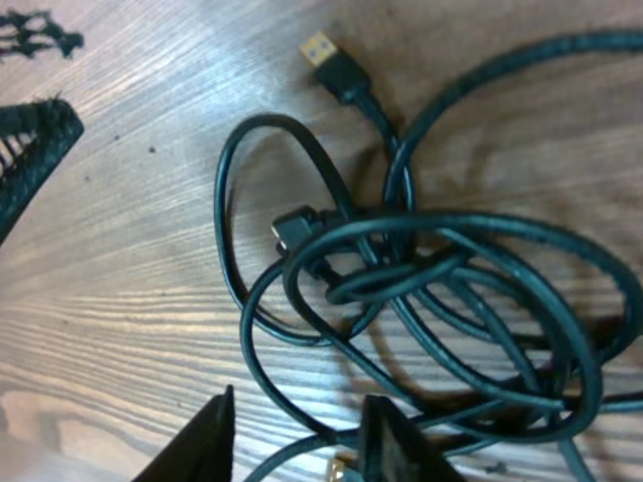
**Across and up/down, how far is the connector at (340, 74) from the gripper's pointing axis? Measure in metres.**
It's 0.014 m right and 0.060 m up in the gripper's frame.

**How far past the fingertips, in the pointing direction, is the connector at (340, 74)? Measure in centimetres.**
That'd be 11.9 cm.

